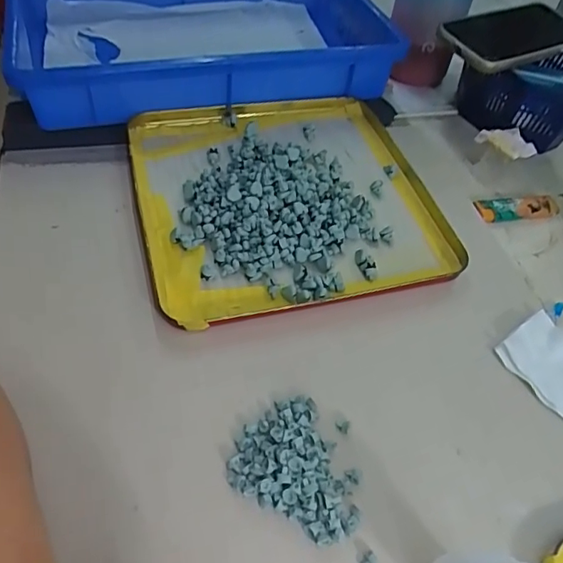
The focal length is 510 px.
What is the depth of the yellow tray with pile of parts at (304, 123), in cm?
43.3
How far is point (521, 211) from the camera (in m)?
0.46
